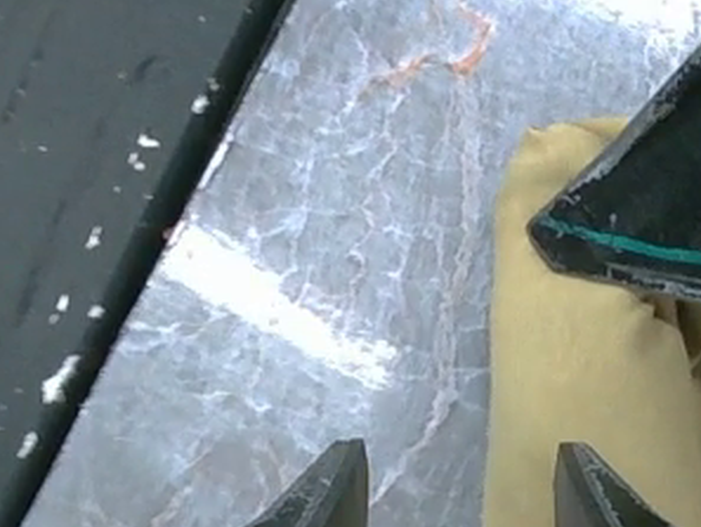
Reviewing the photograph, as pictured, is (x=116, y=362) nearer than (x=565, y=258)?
No

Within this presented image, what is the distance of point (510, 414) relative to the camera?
0.19m

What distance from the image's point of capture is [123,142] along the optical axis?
22.2 cm

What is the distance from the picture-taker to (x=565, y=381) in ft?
0.59

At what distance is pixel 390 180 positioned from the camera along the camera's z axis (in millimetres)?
213

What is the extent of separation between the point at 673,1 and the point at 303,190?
0.09 metres

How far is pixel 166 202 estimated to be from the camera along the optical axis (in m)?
0.22

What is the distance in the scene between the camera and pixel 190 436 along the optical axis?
22.2 centimetres

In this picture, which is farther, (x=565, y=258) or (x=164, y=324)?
(x=164, y=324)

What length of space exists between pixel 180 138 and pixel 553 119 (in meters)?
0.09

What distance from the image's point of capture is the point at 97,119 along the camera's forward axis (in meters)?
0.22

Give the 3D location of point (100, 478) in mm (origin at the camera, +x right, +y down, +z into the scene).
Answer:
(-59, 52, 226)

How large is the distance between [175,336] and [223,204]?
0.03 metres

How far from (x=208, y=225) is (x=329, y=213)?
0.03 m

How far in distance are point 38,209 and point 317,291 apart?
67mm

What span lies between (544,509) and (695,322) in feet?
0.17

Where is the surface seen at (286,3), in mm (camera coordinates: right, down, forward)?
(-14, -58, 216)

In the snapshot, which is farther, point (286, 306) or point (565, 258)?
point (286, 306)

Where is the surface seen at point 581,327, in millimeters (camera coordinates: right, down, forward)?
(46, 13, 179)

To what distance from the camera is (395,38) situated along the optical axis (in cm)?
21.2

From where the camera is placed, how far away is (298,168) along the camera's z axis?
0.709 ft
